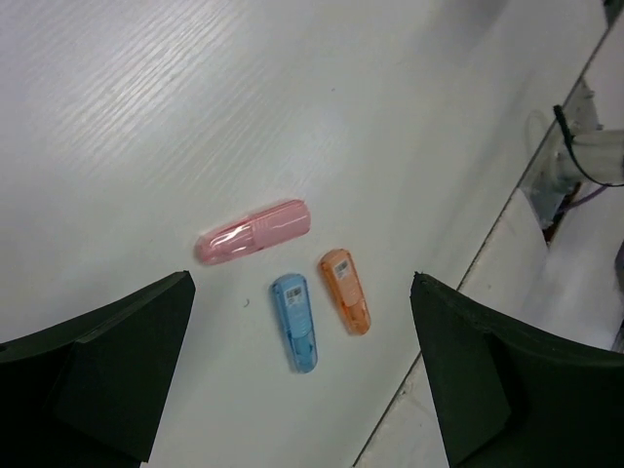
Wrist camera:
The gripper backs away from the orange capsule by moving to the left.
The gripper backs away from the pink cap located at x=267, y=228 by moving to the right.
